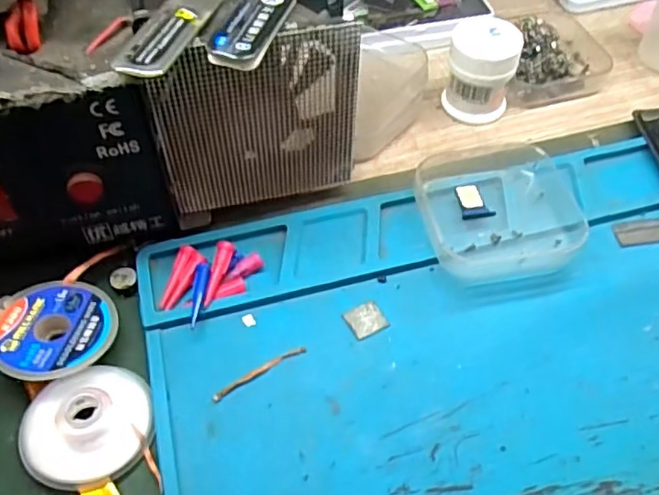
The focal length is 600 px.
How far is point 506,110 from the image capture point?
1.058 feet

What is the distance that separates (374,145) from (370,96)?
0.092ft

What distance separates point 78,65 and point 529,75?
23.5cm

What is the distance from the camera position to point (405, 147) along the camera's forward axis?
0.304 meters

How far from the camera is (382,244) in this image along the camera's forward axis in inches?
10.13

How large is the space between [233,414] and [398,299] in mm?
79

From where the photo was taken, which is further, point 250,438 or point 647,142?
point 647,142

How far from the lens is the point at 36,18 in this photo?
0.204 metres

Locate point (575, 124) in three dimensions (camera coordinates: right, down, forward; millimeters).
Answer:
(130, -65, 315)

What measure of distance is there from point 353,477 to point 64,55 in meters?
0.174

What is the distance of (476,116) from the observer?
316mm

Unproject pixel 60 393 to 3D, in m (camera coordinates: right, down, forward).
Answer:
(-0.095, 0.051, 0.210)

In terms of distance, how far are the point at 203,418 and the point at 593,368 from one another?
0.481 ft

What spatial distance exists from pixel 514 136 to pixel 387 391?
16.3cm

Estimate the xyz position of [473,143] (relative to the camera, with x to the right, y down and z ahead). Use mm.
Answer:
(74, -54, 307)

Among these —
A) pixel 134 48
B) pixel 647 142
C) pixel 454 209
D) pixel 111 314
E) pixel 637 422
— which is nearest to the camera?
pixel 134 48

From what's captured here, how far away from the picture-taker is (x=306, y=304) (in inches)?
9.57

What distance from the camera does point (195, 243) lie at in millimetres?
253

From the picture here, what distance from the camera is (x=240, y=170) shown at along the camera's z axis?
25.6cm

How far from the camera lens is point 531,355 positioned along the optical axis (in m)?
0.228

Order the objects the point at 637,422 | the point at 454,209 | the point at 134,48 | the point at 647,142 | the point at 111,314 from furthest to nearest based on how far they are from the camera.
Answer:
the point at 647,142, the point at 454,209, the point at 111,314, the point at 637,422, the point at 134,48

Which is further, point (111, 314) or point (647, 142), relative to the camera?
point (647, 142)

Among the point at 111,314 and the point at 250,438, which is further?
the point at 111,314
